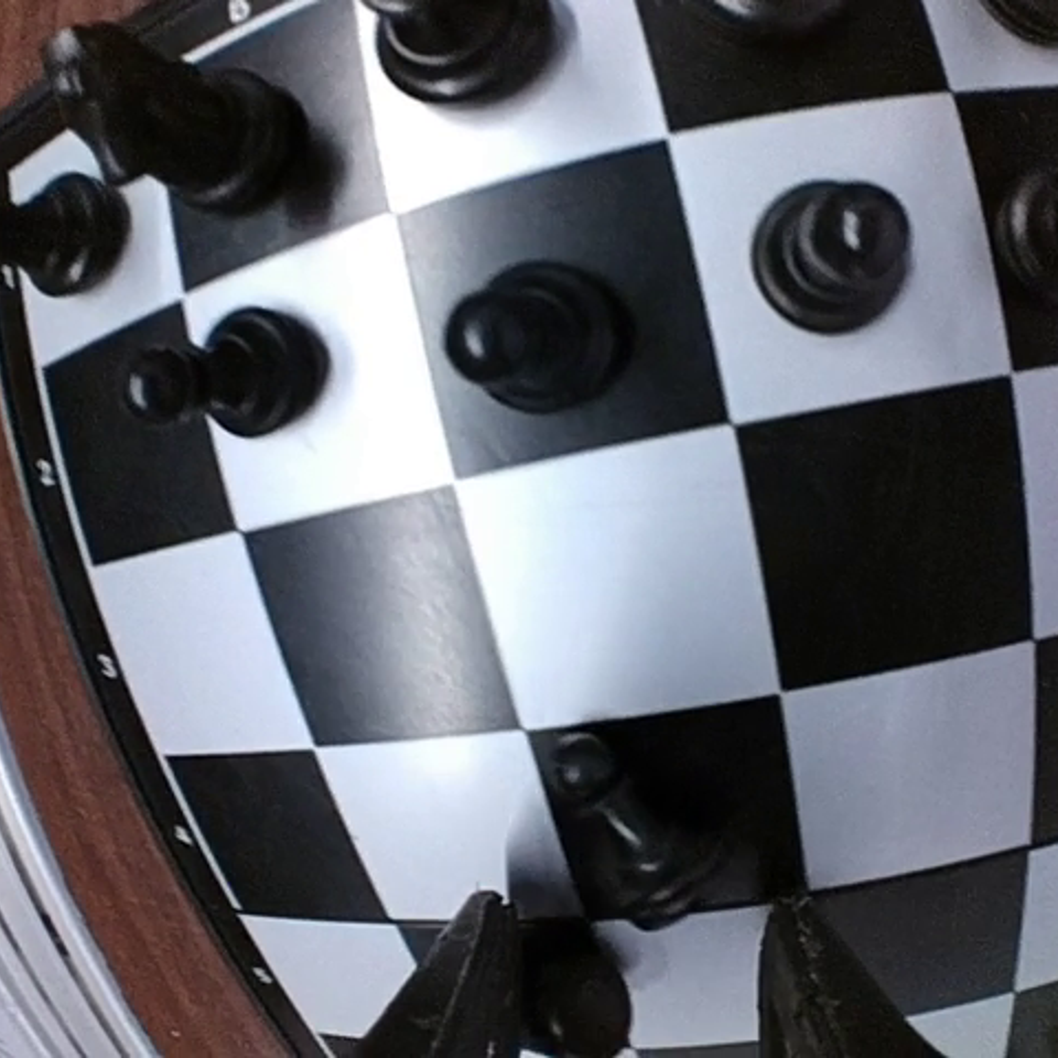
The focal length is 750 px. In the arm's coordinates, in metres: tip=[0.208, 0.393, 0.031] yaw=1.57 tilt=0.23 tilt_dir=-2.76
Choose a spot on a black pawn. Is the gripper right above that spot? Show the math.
Black pawn: at (254, 375)
Spot straight below the gripper: (638, 921)
Offset right in the image: about -0.040 m
Offset up in the image: about 0.074 m
Image right, in the arm's axes = (cos(yaw), sin(yaw)) = (cos(1.57), sin(1.57)) = (0.001, 1.000)
Image up, in the arm's axes = (-sin(yaw), cos(yaw)) = (-1.000, 0.001)
Move = offset right * image right + offset up * image up = -0.040 * (0.001, 1.000) + 0.074 * (-1.000, 0.001) = (-0.074, -0.040) m
New position = tip + move = (0.208, 0.393) + (-0.074, -0.040) = (0.134, 0.353) m
Distance to move = sqrt((-0.074)^2 + (-0.040)^2) = 0.084 m
Lined up (within 0.02 m)? 0.084 >= 0.02, so no
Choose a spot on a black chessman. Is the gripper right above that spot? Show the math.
Black chessman: at (221, 137)
Spot straight below the gripper: (638, 921)
Offset right in the image: about -0.043 m
Offset up in the image: about 0.101 m
Image right, in the arm's axes = (cos(yaw), sin(yaw)) = (cos(1.57), sin(1.57)) = (0.001, 1.000)
Image up, in the arm's axes = (-sin(yaw), cos(yaw)) = (-1.000, 0.001)
Move = offset right * image right + offset up * image up = -0.043 * (0.001, 1.000) + 0.101 * (-1.000, 0.001) = (-0.101, -0.043) m
New position = tip + move = (0.208, 0.393) + (-0.101, -0.043) = (0.107, 0.350) m
Distance to move = sqrt((-0.101)^2 + (-0.043)^2) = 0.110 m
Lined up (within 0.02 m)? 0.110 >= 0.02, so no
